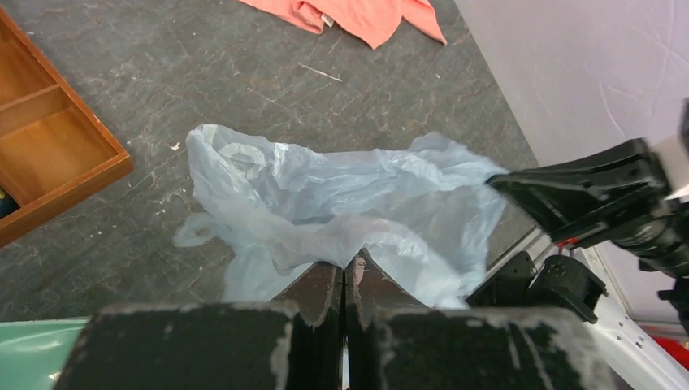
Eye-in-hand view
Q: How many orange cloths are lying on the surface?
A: There is one orange cloth.
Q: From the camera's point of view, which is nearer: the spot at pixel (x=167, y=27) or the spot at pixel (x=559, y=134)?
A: spot at pixel (x=167, y=27)
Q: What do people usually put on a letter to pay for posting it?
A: A postage stamp.
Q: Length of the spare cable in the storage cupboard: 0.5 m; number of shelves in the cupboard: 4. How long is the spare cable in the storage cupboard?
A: The spare cable is 0.5 m long.
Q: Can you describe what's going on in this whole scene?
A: A dark gripper reaches toward a crumpled, pale translucent plastic bag on a dark grey, marbled surface. A wooden tray with compartments and something green sit on the left, and an orange cloth lies at the top. On the right, another black gripper on a robot arm is next to the bag.
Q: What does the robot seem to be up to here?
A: It seems to be handling a thin plastic bag, perhaps to open it or pick it up.
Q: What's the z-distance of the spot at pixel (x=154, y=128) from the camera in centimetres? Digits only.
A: 39.5
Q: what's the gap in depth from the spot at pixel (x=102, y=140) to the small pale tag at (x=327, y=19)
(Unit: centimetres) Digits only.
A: 16.4
